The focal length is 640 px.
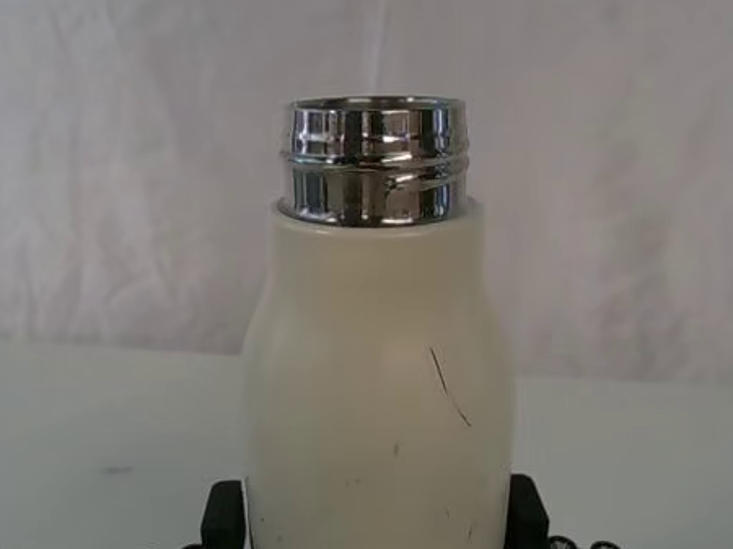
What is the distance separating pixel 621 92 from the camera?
47.9 cm

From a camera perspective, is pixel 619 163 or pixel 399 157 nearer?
pixel 399 157

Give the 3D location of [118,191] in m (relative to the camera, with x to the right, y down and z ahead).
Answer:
(-0.224, -0.075, 0.572)

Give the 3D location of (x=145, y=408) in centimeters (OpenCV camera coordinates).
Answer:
(-16.1, 9.7, 45.9)

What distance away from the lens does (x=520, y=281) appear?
1.748 feet

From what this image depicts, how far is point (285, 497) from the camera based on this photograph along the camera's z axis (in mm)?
141

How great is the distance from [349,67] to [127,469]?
0.33 m

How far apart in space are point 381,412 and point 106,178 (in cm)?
51.2

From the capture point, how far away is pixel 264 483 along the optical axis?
14.4 cm

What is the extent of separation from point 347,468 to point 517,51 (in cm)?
42.0

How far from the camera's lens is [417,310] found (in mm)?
130

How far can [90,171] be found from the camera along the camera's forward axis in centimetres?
57.2

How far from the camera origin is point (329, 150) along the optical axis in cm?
12.5

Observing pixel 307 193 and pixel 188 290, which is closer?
pixel 307 193

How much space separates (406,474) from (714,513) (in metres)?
0.29

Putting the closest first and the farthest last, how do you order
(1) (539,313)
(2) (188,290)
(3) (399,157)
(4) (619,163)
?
(3) (399,157) → (4) (619,163) → (1) (539,313) → (2) (188,290)

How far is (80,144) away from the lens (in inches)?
22.23

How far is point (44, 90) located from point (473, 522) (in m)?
0.56

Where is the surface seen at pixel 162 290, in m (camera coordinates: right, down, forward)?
(-0.192, 0.015, 0.596)

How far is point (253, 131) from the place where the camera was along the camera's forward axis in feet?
1.75

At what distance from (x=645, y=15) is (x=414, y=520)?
0.44m

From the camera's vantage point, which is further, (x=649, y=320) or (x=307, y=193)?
(x=649, y=320)

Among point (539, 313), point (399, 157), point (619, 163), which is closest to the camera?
point (399, 157)
